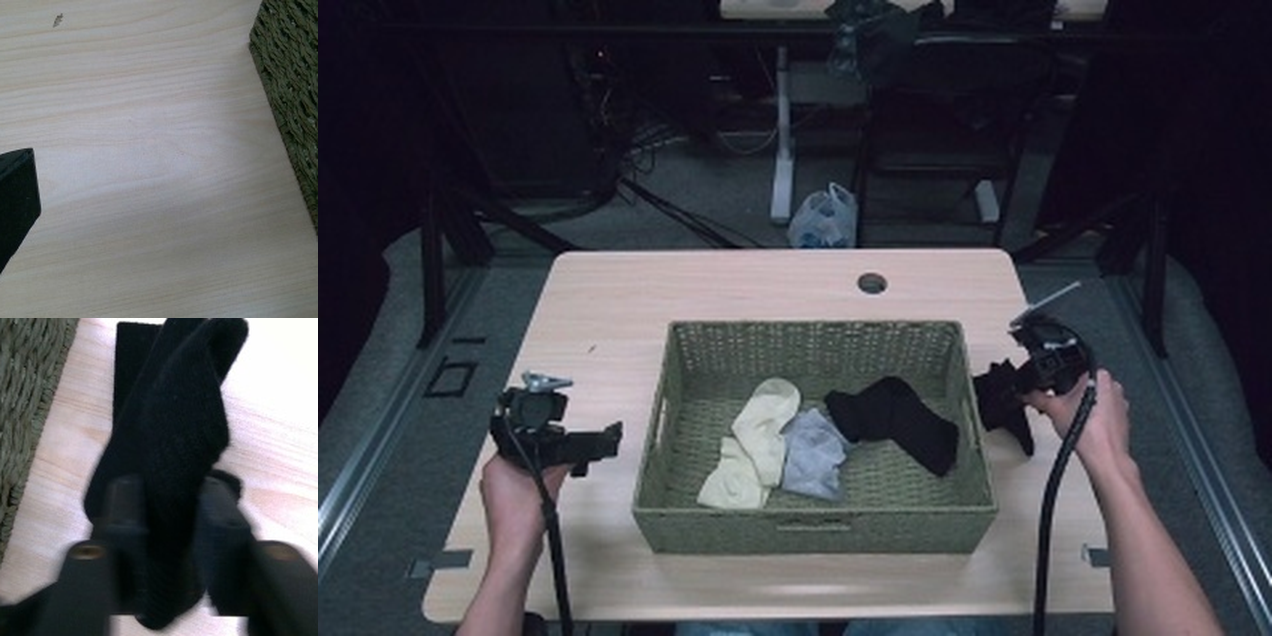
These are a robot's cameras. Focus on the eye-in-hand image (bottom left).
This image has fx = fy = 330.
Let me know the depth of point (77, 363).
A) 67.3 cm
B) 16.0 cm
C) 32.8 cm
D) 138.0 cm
B

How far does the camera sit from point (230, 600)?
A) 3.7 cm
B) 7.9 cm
B

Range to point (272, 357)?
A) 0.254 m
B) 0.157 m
B

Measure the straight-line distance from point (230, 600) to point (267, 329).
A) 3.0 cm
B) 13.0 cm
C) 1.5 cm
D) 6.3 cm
B

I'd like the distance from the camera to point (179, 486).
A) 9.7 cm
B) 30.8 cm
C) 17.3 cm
A

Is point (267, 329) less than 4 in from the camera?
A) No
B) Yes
A

